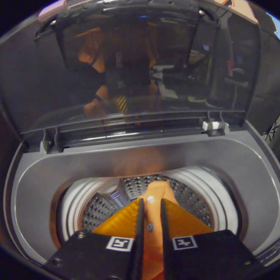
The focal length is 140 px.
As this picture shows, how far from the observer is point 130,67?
137 mm

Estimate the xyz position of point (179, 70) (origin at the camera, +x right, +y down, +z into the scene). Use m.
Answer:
(0.045, -0.096, 0.142)

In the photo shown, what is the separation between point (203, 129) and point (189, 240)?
0.186 m

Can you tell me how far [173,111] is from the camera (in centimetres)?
19.0

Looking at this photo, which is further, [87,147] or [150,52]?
[87,147]

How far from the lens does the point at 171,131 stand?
8.14 inches

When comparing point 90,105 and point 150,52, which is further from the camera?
point 90,105

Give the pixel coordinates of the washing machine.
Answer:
(254, 168)

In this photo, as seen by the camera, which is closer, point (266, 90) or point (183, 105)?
point (183, 105)

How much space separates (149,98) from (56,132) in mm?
153

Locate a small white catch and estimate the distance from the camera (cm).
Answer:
[214, 125], 18.5 cm

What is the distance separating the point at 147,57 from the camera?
0.423 ft

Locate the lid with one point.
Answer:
[21,83]

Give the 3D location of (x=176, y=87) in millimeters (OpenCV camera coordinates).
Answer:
(44, -78, 160)

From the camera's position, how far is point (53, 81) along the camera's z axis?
0.135 m

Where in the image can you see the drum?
[191, 197]

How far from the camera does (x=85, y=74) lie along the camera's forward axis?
13.7 centimetres

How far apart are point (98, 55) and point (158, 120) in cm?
13.0

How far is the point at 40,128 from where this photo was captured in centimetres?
18.4

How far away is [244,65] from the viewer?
12.5cm

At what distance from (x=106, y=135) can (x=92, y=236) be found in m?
0.167
